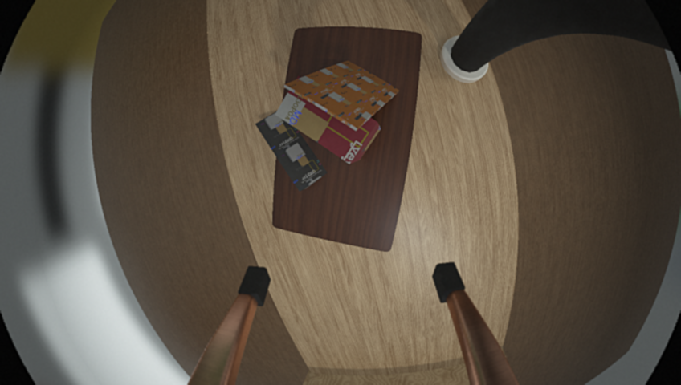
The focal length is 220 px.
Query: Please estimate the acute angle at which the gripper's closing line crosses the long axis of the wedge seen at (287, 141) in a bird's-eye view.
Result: 56°.
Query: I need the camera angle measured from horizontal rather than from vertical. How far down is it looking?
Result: 73°.
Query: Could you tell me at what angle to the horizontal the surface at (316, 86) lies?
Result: 55°.
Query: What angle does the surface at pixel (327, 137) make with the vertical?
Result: 90°.
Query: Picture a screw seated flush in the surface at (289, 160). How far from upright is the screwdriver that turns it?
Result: 31°.
